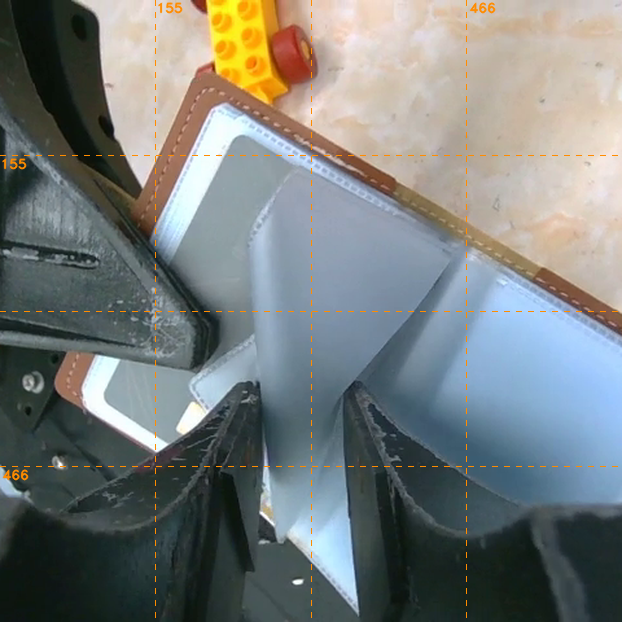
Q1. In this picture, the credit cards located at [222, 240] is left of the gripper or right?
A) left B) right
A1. A)

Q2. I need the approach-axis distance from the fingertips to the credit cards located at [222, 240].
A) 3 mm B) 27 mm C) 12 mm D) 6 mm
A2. B)

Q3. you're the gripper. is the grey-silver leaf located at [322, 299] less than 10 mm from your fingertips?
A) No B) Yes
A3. A)

